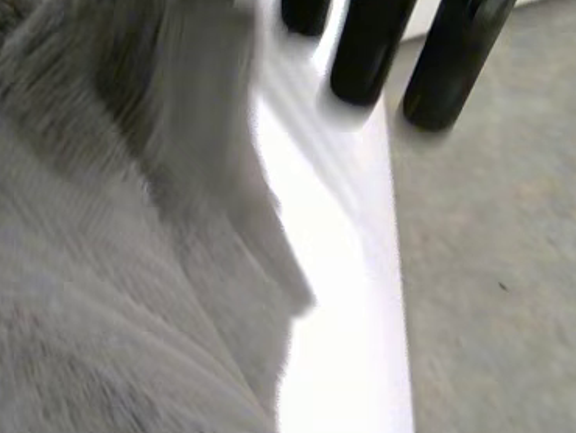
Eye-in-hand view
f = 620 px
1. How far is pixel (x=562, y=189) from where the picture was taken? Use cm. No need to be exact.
Approximately 67 cm
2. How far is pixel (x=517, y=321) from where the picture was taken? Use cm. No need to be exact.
Approximately 63 cm
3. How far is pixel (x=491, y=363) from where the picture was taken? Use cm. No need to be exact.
Approximately 62 cm
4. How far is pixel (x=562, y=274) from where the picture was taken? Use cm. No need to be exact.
Approximately 63 cm
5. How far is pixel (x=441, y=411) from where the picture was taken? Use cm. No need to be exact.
Approximately 61 cm
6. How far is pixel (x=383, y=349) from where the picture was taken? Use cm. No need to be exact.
Approximately 57 cm
